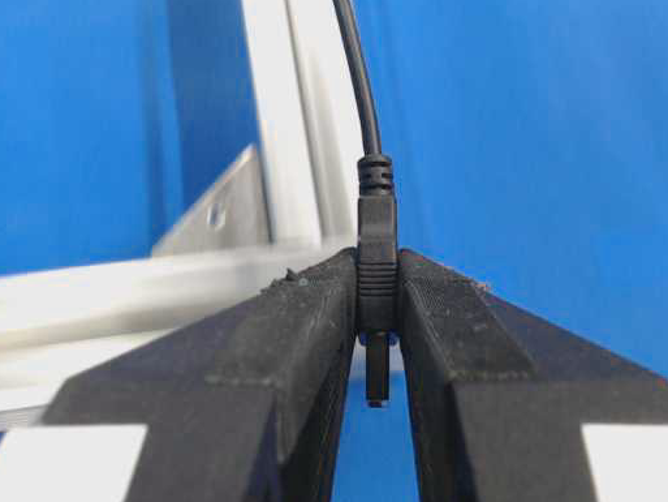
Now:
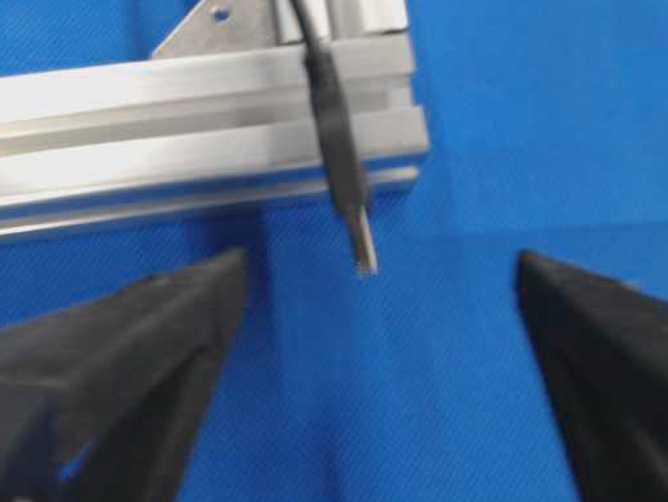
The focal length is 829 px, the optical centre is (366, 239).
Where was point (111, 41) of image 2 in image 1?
[114, 231]
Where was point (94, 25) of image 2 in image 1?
[99, 215]
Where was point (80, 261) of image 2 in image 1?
hidden
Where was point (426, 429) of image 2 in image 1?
out of view
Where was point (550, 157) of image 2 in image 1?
hidden
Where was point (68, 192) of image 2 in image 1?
hidden
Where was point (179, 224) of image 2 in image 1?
hidden
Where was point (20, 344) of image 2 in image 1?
on the gripper
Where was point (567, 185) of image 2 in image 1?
hidden
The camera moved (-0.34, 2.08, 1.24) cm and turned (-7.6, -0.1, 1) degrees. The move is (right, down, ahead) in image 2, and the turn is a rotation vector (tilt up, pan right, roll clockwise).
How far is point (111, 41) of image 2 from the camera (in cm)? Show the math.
In image 1: (114, 231)
Lens distortion: small
With the camera's turn undone = (114, 231) rotated by (7.6, 0.1, -1) degrees = (112, 125)
Shift in y = 125 − 41 = 84 px
Pixels from centre = 125 − 239 = -114 px
Depth = (focal length × move down − pixels from centre × move ahead) ÷ shift = (829 × 2.08 − (-114) × 1.24) ÷ 84 = (1724.32 − (-141.36)) ÷ 84 = 1865.68 ÷ 84 = 22.2 cm
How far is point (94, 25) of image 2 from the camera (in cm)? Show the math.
In image 1: (99, 215)
Lens distortion: small
With the camera's turn undone = (99, 215) rotated by (7.6, 0.1, -1) degrees = (96, 109)
Shift in y = 109 − 25 = 84 px
Pixels from centre = 109 − 239 = -130 px
Depth = (focal length × move down − pixels from centre × move ahead) ÷ shift = (829 × 2.08 − (-130) × 1.24) ÷ 84 = (1724.32 − (-161.2)) ÷ 84 = 1885.52 ÷ 84 = 22.4 cm
